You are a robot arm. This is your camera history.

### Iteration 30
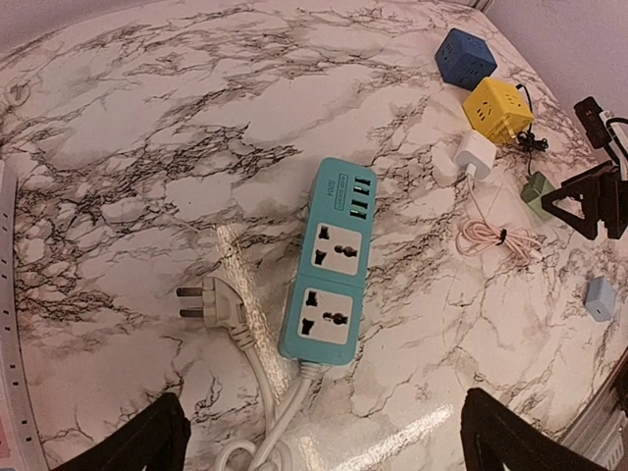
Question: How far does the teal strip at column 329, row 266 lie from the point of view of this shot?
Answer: 23.1 centimetres

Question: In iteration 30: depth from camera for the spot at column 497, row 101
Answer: 32.3 centimetres


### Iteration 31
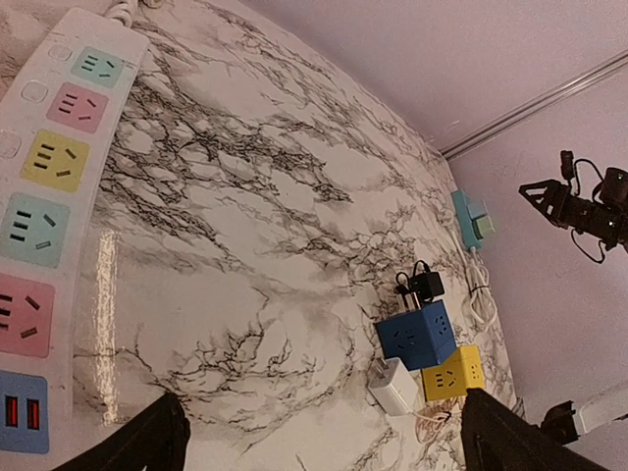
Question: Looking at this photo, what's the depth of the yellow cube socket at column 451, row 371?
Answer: 34.2 centimetres

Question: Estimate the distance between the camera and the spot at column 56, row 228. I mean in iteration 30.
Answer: 21.8 centimetres


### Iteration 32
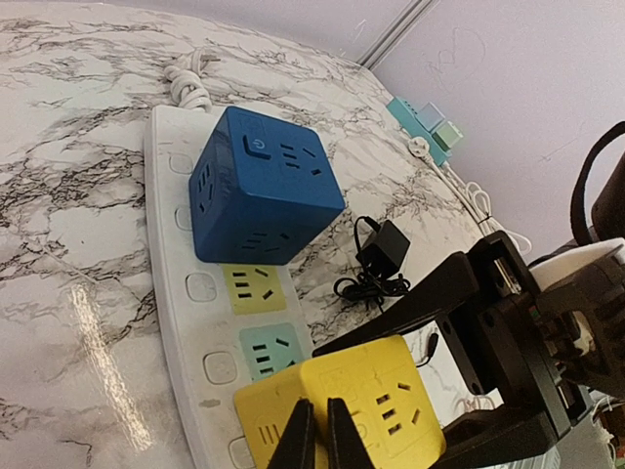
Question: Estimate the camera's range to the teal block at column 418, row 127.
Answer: 58.0 centimetres


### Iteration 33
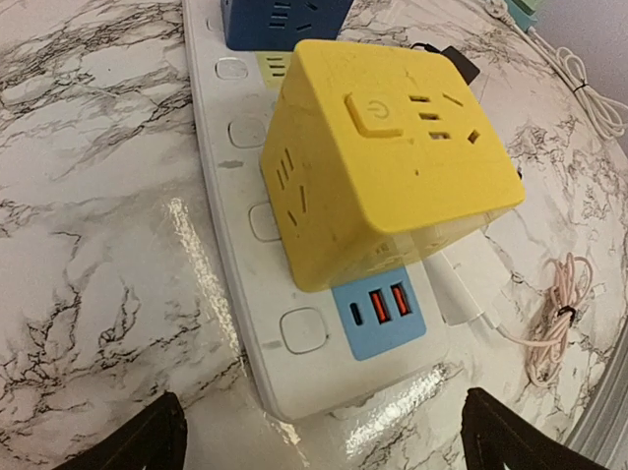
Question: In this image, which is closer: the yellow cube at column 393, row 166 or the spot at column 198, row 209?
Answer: The yellow cube at column 393, row 166

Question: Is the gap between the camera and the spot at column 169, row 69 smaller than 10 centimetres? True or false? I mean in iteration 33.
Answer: False

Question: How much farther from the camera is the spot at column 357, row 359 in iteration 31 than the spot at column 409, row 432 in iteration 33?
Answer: 16.1 centimetres

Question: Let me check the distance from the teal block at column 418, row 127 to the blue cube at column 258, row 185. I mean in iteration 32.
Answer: 52.7 centimetres

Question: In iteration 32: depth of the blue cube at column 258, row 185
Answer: 13.7 centimetres

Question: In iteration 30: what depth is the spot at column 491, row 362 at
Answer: 26.6 centimetres

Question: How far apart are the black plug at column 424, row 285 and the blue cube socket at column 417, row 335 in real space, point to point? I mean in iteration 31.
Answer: 12.2 centimetres

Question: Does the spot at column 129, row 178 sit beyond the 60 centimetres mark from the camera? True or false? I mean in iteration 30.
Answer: False

